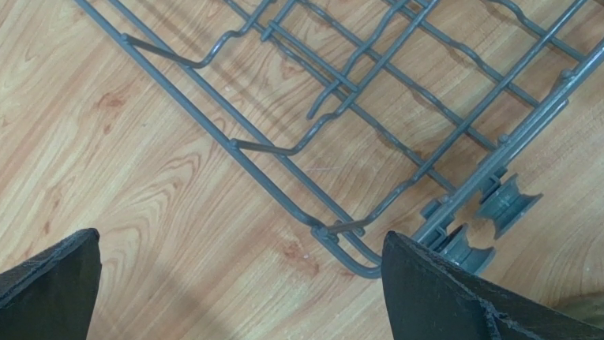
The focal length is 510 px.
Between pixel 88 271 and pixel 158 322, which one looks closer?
pixel 88 271

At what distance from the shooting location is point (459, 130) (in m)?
0.281

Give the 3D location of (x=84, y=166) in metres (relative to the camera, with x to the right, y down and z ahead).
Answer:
(-0.165, -0.003, 0.374)

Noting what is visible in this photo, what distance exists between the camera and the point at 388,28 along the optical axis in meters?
0.302

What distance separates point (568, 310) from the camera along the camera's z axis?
0.257m

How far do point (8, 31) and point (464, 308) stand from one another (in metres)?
0.442

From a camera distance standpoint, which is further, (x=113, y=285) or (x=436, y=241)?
(x=113, y=285)

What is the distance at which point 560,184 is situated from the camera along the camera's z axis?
27.0 cm

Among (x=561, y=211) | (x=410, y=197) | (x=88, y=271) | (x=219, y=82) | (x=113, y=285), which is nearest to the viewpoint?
(x=88, y=271)

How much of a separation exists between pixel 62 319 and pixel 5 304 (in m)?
0.029

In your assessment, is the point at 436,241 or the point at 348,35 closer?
the point at 436,241

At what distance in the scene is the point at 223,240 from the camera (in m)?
0.332

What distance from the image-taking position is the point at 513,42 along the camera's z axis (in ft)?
0.920

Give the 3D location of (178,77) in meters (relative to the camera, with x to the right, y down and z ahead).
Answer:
(-0.086, -0.064, 0.350)

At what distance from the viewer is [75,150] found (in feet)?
1.241

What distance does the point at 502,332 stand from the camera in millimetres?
84

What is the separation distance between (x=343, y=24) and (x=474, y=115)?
0.307 ft

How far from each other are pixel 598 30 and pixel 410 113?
0.096 m

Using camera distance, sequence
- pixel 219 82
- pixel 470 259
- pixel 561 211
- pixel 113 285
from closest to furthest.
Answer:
1. pixel 470 259
2. pixel 561 211
3. pixel 219 82
4. pixel 113 285

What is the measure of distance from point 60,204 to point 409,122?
26.7 cm

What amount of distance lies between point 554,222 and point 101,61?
314 millimetres

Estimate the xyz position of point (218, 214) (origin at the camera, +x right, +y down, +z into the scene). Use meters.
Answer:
(-0.056, 0.030, 0.334)

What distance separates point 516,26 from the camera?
0.920 feet
